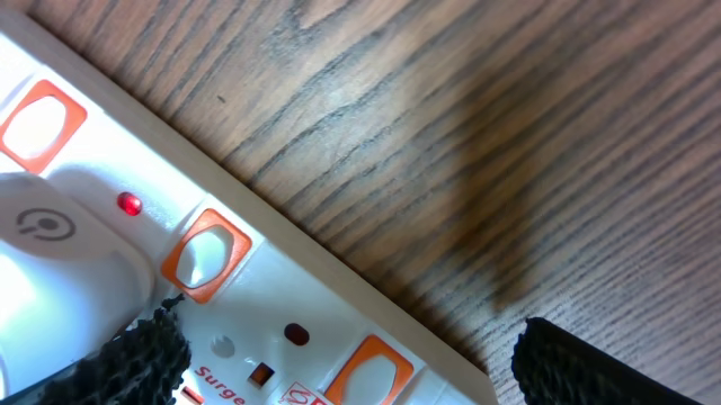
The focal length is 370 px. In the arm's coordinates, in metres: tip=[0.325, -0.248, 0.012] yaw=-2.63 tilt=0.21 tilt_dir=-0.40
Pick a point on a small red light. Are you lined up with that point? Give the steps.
Small red light: at (128, 201)
Where the gripper would land: (356, 334)
Gap right in the image: about -0.058 m
Gap up in the image: about 0.034 m
Image right, in the arm's axes = (cos(yaw), sin(yaw)) = (cos(-2.63), sin(-2.63)) = (-0.872, -0.490)
Image up, in the arm's axes = (-sin(yaw), cos(yaw)) = (0.490, -0.872)
Move = gap right * image right + gap up * image up = -0.058 * (-0.872, -0.490) + 0.034 * (0.490, -0.872) = (0.067, -0.001) m
Goal = tip + move = (0.325, -0.248) + (0.067, -0.001) = (0.392, -0.249) m
Distance to move = sqrt(0.067^2 + (-0.001)^2) = 0.067 m
Lined up (within 0.02 m)? 0.067 >= 0.02, so no
